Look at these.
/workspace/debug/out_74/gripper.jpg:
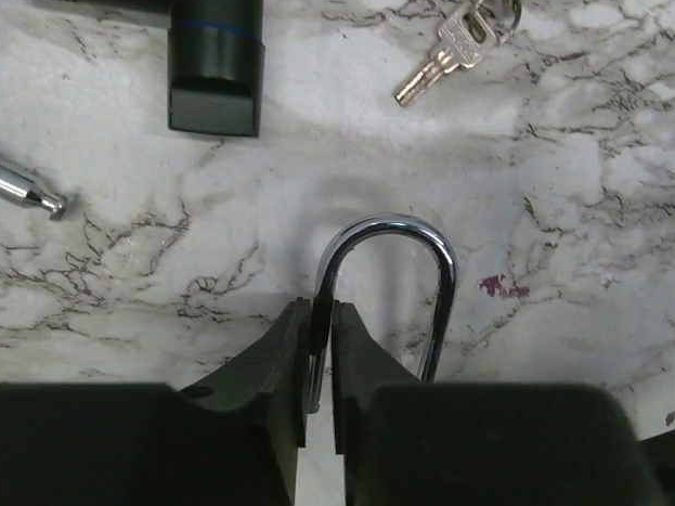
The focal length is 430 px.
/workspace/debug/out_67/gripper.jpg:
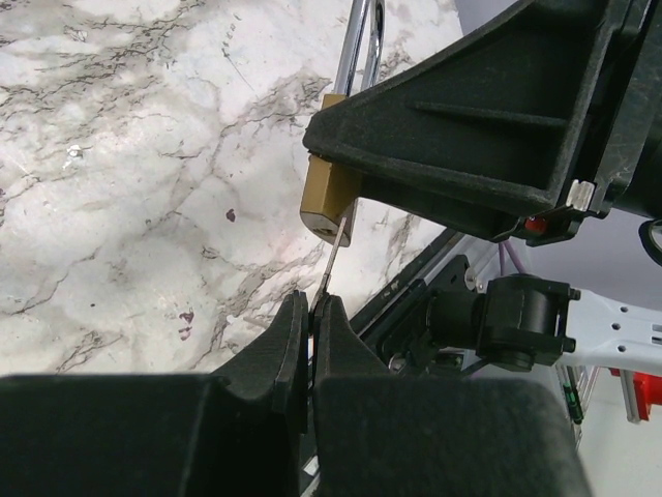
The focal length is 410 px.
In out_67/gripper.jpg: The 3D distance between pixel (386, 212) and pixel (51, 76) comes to 30.1 centimetres.
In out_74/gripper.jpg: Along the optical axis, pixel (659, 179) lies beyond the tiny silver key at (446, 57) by 4.0 centimetres.
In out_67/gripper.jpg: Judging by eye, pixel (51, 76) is 22.5 centimetres from the camera.
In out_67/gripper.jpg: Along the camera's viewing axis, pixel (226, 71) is 30.2 centimetres out.
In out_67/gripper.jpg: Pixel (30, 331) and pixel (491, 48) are 25.5 centimetres apart.
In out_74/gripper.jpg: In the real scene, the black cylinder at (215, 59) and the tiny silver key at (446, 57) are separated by 8.0 centimetres, point to point.
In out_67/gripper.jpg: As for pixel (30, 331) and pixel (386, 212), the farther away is pixel (386, 212).
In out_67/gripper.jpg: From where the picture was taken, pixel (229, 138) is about 30.3 centimetres away.
